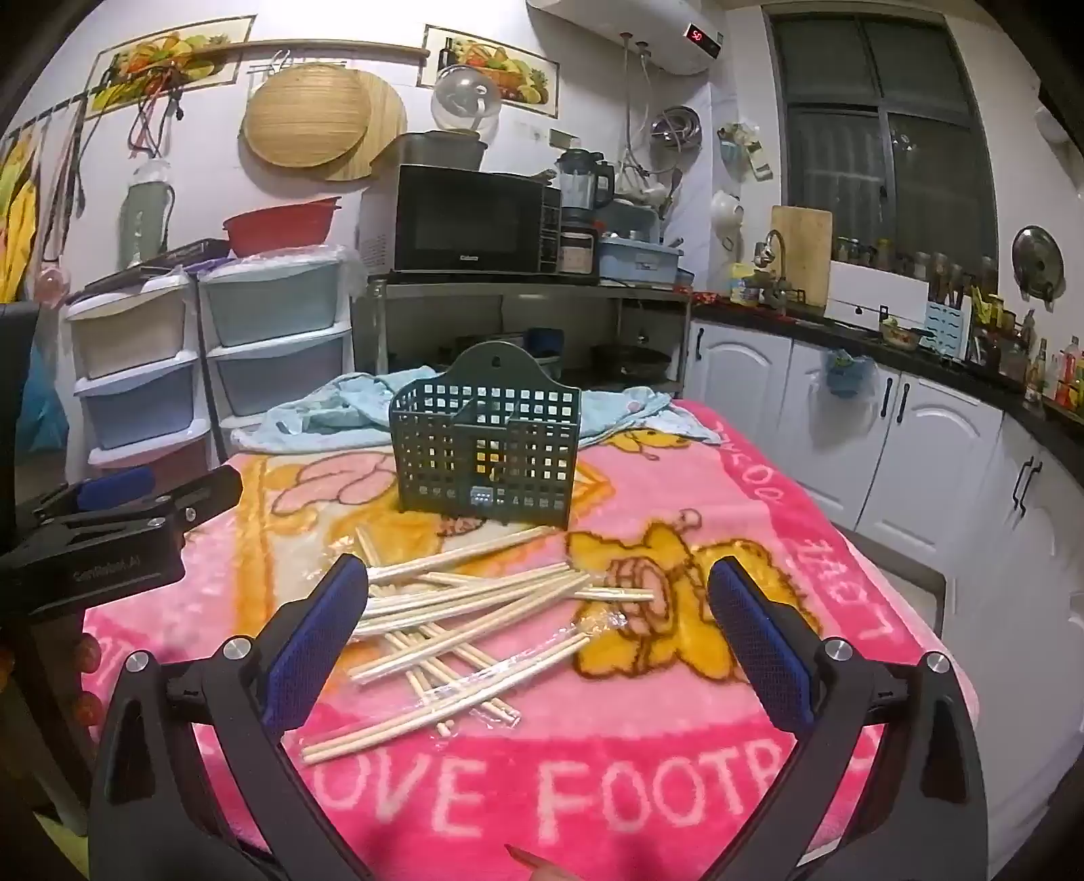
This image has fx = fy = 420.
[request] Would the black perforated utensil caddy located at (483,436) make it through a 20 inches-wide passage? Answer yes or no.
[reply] Yes
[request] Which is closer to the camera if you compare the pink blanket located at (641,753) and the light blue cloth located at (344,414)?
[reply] pink blanket
